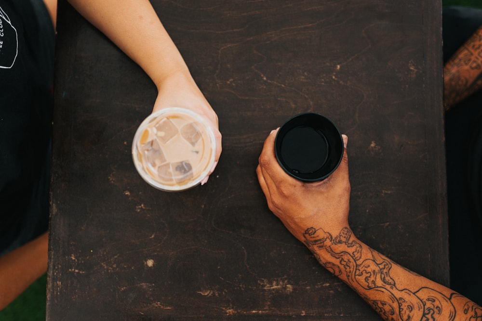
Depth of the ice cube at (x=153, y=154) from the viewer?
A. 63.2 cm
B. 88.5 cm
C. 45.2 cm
C
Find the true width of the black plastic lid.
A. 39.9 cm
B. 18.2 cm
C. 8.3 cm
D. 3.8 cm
C
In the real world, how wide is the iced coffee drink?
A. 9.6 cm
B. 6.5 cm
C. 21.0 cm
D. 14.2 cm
A
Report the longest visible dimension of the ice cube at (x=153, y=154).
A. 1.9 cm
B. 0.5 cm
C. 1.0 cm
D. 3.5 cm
D
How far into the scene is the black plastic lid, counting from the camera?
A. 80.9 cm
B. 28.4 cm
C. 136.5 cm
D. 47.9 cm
D
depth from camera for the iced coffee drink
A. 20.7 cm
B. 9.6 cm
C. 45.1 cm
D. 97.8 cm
C
